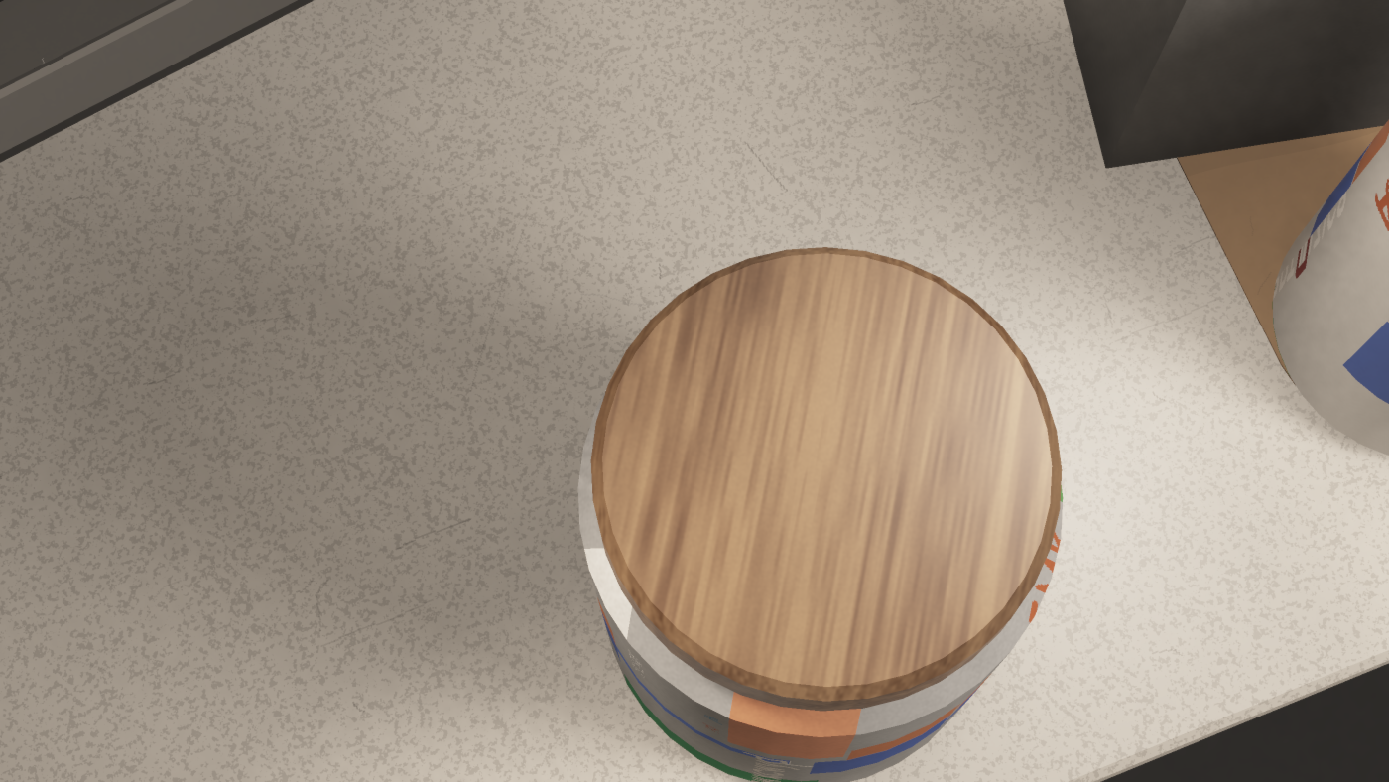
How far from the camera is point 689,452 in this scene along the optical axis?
1.006 ft

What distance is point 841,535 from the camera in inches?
11.89

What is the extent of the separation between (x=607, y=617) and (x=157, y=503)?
0.450 feet

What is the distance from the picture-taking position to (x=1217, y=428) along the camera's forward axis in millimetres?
421

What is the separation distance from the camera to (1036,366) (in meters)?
0.426

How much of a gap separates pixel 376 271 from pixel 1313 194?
22.3 centimetres

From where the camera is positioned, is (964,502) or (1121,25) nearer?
(964,502)

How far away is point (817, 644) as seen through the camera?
0.297 meters

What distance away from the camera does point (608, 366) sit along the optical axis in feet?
1.400

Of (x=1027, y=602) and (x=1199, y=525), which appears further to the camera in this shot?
(x=1199, y=525)

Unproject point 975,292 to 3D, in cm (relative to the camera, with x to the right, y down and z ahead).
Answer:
(6.6, -2.3, 43.2)

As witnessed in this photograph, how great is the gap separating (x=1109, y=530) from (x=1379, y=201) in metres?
0.098

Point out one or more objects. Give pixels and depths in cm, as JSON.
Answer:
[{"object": "jar", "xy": [818, 511], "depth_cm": 30.3}]

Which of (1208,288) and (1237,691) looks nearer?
(1237,691)

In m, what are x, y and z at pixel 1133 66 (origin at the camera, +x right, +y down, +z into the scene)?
(0.097, -0.072, 0.407)

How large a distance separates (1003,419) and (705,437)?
0.050m

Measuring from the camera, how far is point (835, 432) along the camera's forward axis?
308mm

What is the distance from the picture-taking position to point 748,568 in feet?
0.986
